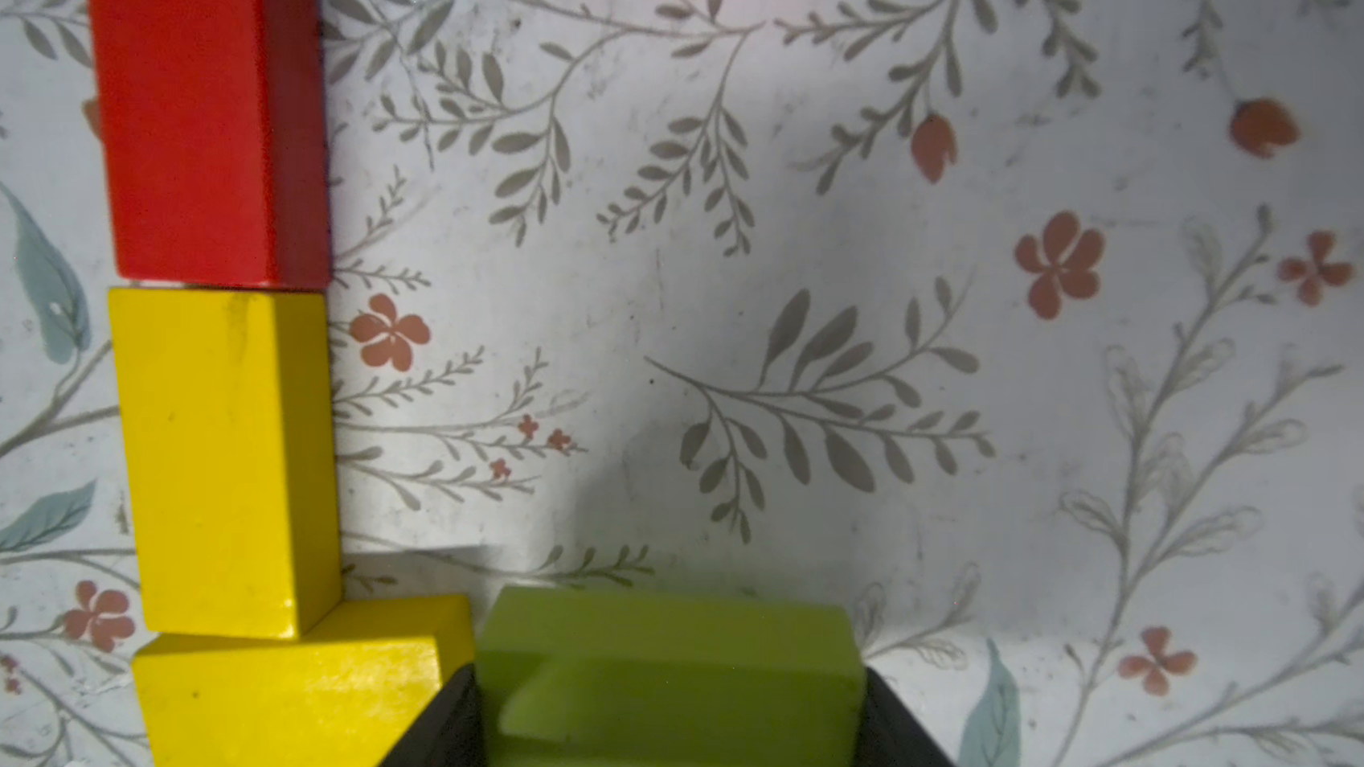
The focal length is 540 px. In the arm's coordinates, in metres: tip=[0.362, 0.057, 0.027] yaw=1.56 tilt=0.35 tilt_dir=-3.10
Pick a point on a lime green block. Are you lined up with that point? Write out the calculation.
Lime green block: at (654, 698)
Spot straight below the gripper: (674, 698)
Error right in the picture ≈ -0.002 m
Error up in the picture ≈ 0.008 m
Picture right, in the arm's axes = (cos(yaw), sin(yaw)) = (cos(1.56), sin(1.56)) = (0.011, 1.000)
Picture up, in the arm's axes = (-sin(yaw), cos(yaw)) = (-1.000, 0.011)
Move = error right * picture right + error up * picture up = -0.002 * (0.011, 1.000) + 0.008 * (-1.000, 0.011) = (-0.008, -0.002) m
Target = tip + move = (0.362, 0.057) + (-0.008, -0.002) = (0.354, 0.055) m
Distance to move = sqrt((-0.008)^2 + (-0.002)^2) = 0.008 m
Lined up (within 0.02 m)? 0.008 < 0.02, so yes
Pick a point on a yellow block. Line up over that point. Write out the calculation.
Yellow block: at (220, 356)
Spot straight below the gripper: (674, 698)
Error right in the picture ≈ -0.080 m
Error up in the picture ≈ 0.055 m
Picture right, in the arm's axes = (cos(yaw), sin(yaw)) = (cos(1.56), sin(1.56)) = (0.011, 1.000)
Picture up, in the arm's axes = (-sin(yaw), cos(yaw)) = (-1.000, 0.011)
Move = error right * picture right + error up * picture up = -0.080 * (0.011, 1.000) + 0.055 * (-1.000, 0.011) = (-0.056, -0.079) m
Target = tip + move = (0.362, 0.057) + (-0.056, -0.079) = (0.306, -0.022) m
Distance to move = sqrt((-0.056)^2 + (-0.079)^2) = 0.097 m
Lined up to begin with (within 0.02 m)? 0.097 >= 0.02, so no
